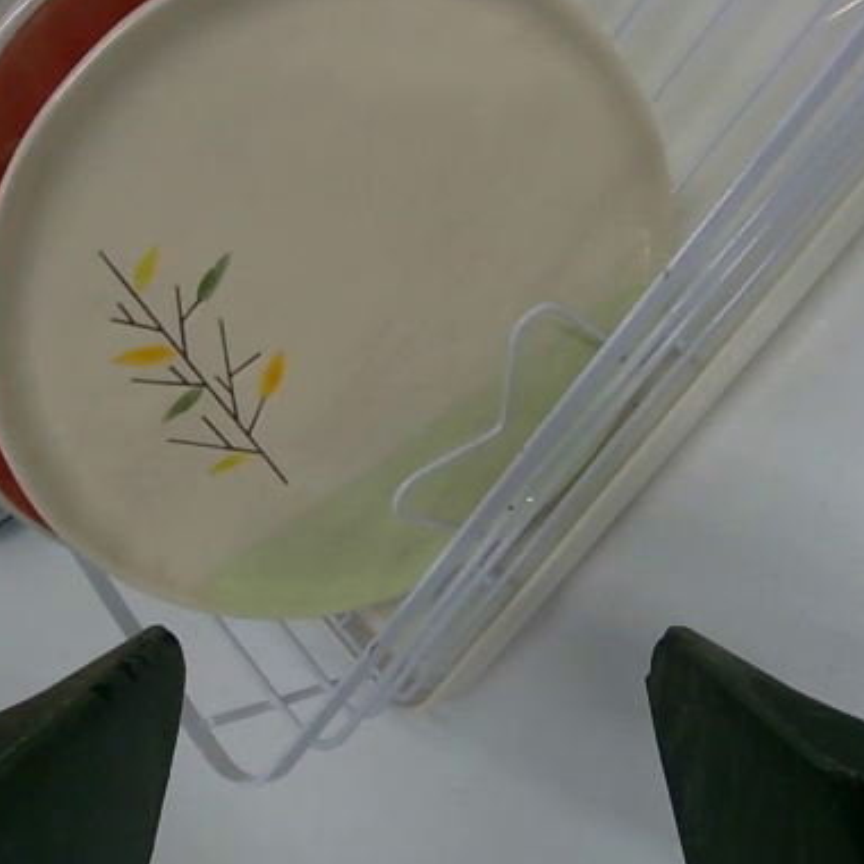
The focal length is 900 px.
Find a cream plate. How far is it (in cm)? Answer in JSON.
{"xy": [282, 218], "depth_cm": 23.1}
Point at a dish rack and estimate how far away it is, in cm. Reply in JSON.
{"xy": [760, 30], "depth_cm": 32.4}
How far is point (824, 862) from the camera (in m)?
0.084
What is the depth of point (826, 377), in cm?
32.2
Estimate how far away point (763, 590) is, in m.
0.328
